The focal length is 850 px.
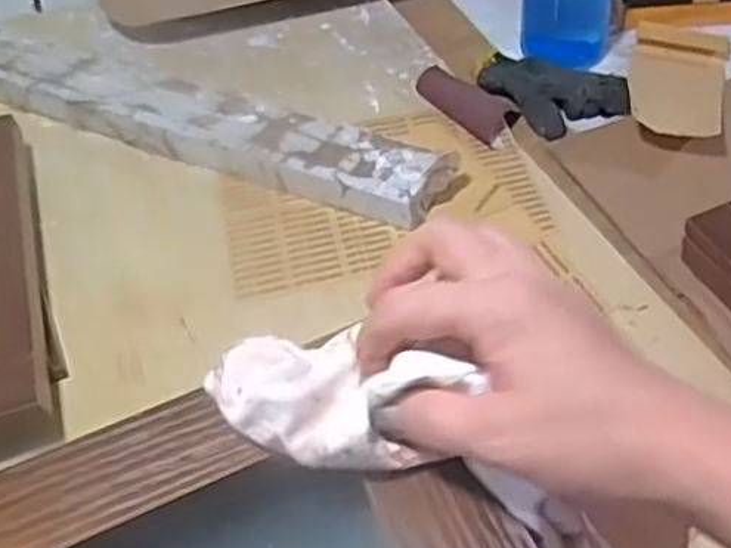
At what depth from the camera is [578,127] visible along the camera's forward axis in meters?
0.892

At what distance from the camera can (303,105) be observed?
2.998ft

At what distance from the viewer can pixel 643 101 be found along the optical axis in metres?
0.852

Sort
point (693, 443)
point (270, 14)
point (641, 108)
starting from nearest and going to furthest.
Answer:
point (693, 443)
point (641, 108)
point (270, 14)

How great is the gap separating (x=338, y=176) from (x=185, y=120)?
0.174 meters

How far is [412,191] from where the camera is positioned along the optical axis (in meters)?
0.779

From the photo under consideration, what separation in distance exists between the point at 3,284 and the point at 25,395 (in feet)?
0.370

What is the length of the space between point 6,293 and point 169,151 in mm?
235

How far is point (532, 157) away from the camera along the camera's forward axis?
846mm

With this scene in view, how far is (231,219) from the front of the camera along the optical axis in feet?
2.679

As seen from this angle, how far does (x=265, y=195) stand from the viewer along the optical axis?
0.835 metres

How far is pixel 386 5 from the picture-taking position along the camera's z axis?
3.457ft

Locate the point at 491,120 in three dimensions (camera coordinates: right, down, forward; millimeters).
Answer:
(132, -161, 870)

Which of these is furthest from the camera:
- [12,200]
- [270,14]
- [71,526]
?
[270,14]

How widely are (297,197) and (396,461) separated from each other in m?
0.527

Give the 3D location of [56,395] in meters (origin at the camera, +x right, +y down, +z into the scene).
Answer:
(-0.236, 0.092, 0.702)

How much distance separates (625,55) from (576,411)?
0.807 m

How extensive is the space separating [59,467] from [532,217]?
0.525m

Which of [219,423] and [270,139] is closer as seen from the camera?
[219,423]

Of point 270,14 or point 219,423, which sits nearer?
point 219,423

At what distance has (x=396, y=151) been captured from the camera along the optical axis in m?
0.807

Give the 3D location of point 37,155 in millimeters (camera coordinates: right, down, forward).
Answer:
(-330, -123, 908)

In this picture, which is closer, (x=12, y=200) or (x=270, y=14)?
(x=12, y=200)
